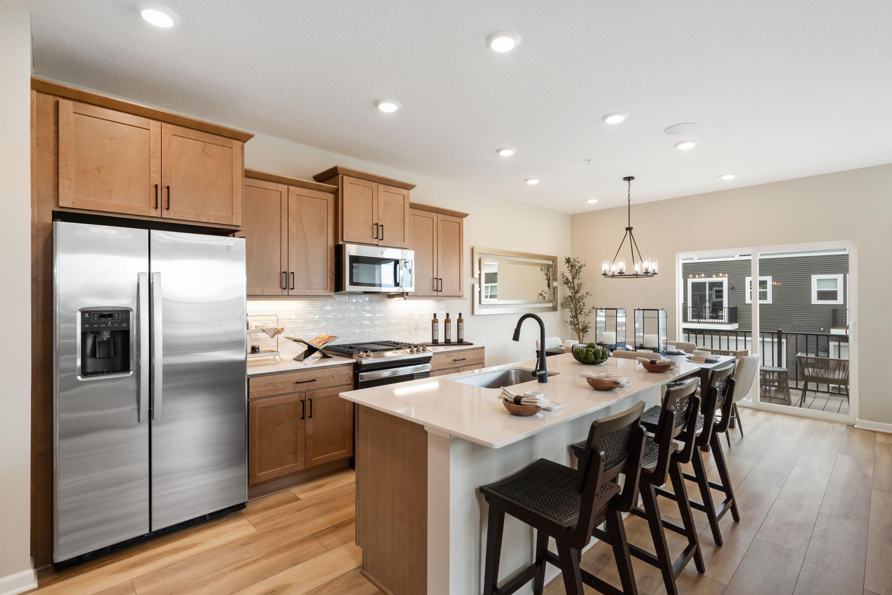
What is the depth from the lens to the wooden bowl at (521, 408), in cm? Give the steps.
Edge pixels: (502, 401), (541, 410)
Actual size across the line of sight ≈ 16.7 cm
Apparent size = √((541 - 502)² + (410 - 401)²) = 40 px
Focal length ≈ 440 px
Distance from the camera = focal length × actual size / apparent size = 440 × 16.7 / 40 = 183.7 cm
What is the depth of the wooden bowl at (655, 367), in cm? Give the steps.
Edge pixels: (640, 363), (673, 366)
Actual size across the line of sight ≈ 21.2 cm
Apparent size = √((673 - 640)² + (366 - 363)²) = 33 px
Distance from the camera = focal length × actual size / apparent size = 440 × 21.2 / 33 = 282.7 cm
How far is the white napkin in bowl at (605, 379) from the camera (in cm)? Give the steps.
Edge pixels: (581, 374), (630, 382)
Actual size across the line of sight ≈ 27.4 cm
Apparent size = √((630 - 581)² + (382 - 374)²) = 50 px
Distance from the camera = focal length × actual size / apparent size = 440 × 27.4 / 50 = 241.1 cm
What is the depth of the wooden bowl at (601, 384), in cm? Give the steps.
Edge pixels: (586, 381), (619, 384)
Actual size across the line of sight ≈ 17.8 cm
Apparent size = √((619 - 586)² + (384 - 381)²) = 33 px
Distance from the camera = focal length × actual size / apparent size = 440 × 17.8 / 33 = 237.3 cm
